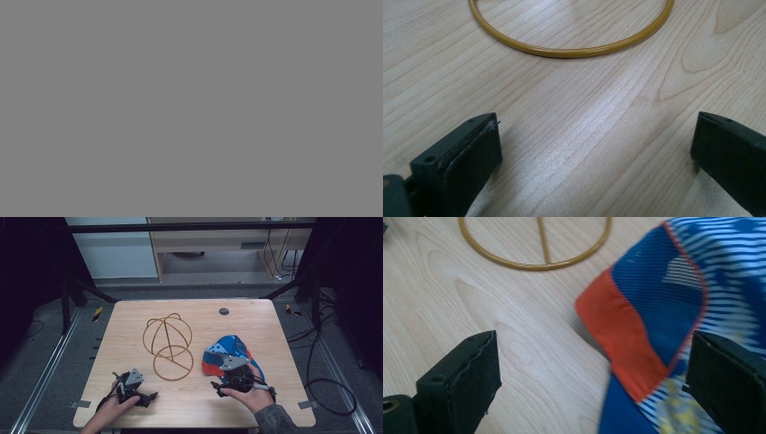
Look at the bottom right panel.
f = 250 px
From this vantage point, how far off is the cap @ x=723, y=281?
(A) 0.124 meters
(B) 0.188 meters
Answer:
A
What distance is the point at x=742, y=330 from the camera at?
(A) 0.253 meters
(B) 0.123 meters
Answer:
B
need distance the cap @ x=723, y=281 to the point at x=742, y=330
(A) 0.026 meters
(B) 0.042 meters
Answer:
A
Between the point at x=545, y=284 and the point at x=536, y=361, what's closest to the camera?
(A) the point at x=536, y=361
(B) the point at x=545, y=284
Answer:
A
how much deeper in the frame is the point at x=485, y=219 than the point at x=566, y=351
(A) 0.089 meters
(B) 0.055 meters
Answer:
B
